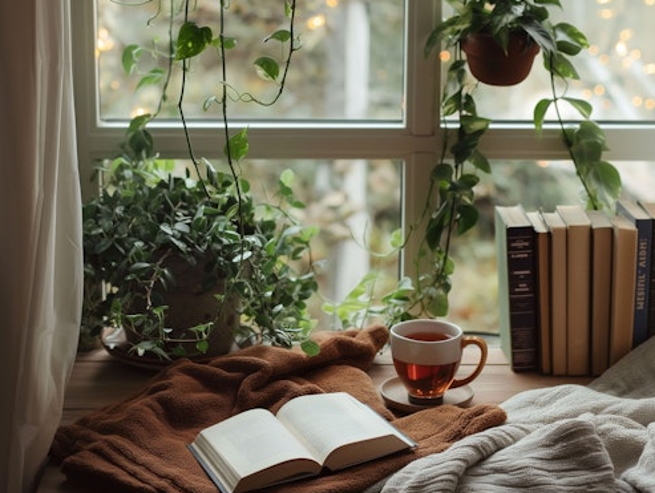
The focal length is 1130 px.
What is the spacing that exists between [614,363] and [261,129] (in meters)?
0.76

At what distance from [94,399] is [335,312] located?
0.54 m

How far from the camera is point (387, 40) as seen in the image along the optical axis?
2.09m

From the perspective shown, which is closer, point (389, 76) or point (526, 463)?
point (526, 463)

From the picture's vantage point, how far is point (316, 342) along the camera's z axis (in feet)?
6.17

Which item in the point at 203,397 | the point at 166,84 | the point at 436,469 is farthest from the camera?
the point at 166,84

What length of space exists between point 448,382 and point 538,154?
0.56 m

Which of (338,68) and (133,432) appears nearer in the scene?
(133,432)

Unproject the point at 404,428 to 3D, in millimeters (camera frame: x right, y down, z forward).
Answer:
(113, 267, 1655)

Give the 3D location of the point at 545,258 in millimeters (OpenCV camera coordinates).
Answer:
(371, 20, 1918)

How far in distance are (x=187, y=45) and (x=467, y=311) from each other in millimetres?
790

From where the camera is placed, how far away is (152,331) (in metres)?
1.86

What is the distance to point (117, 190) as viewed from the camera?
1.94 m

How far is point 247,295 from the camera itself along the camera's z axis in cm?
191

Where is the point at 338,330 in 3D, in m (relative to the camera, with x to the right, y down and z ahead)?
(0.02, 0.16, 2.14)

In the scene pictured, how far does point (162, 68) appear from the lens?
2056mm

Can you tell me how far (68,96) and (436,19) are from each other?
0.73 metres

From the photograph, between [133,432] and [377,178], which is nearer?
[133,432]

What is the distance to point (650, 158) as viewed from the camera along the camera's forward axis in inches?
83.2

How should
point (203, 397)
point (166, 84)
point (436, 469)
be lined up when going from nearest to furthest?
1. point (436, 469)
2. point (203, 397)
3. point (166, 84)

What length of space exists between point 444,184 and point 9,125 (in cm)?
86

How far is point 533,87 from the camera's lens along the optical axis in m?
2.11

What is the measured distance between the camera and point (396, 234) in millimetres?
2117
